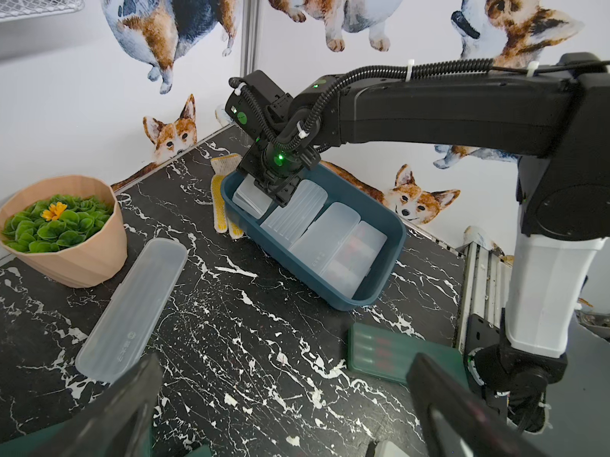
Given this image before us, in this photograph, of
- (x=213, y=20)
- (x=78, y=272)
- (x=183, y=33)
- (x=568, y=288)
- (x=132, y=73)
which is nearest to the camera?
(x=568, y=288)

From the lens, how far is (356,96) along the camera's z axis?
0.813 feet

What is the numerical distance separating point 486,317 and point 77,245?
0.720m

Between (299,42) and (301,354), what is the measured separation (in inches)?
25.13

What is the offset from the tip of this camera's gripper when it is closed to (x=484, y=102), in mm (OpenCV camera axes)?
(151, -144, 119)

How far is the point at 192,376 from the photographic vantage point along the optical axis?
0.364m

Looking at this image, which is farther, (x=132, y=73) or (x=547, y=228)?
(x=132, y=73)

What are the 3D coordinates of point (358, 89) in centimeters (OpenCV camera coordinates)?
(5.1, -12.7, 24.9)

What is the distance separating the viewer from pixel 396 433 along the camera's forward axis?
391 millimetres

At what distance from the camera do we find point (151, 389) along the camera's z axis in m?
0.089

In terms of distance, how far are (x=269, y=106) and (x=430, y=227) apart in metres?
0.576

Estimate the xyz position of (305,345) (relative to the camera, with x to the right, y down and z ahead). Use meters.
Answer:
(-0.001, 0.183, 0.430)

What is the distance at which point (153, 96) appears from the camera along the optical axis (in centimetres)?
51.4

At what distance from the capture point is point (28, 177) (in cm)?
38.7

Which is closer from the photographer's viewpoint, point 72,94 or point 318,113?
point 318,113

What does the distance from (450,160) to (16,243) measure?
2.515 ft

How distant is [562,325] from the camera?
324 mm

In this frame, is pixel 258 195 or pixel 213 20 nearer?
pixel 258 195

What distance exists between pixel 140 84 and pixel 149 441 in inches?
22.04

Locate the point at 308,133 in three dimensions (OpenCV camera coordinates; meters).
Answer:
(0.002, -0.095, 0.273)

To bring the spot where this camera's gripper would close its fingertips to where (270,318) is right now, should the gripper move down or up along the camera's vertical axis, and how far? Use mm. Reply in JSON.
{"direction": "down", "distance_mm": 96}

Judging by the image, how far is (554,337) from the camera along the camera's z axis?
0.338 m

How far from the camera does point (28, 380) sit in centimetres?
31.3

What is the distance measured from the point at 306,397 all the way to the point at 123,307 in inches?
11.97

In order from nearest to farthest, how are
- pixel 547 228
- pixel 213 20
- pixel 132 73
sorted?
1. pixel 547 228
2. pixel 132 73
3. pixel 213 20

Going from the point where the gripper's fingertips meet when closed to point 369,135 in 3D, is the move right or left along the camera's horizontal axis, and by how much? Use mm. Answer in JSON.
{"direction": "right", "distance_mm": 71}

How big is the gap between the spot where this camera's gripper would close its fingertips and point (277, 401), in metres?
0.337
